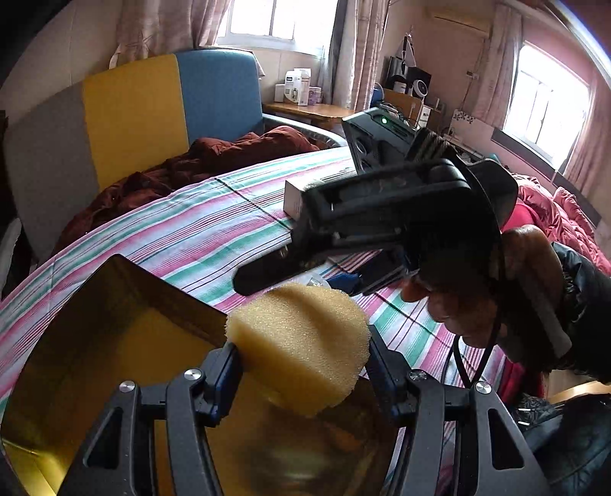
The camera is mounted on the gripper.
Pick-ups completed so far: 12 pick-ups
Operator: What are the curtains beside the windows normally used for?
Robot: They are used to block out light and give privacy.
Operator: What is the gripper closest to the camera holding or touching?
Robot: It has a soft, pale yellow sponge-like piece between its jaws.
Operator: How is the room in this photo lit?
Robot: Bright daylight comes in through the windows, leaving parts of the foreground dark.
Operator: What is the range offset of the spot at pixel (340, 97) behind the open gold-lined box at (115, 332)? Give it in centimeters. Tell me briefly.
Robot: 117.9 cm behind.
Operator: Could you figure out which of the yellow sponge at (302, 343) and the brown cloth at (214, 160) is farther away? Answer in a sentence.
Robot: That would be the brown cloth.
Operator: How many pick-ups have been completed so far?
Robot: 12 pick-ups
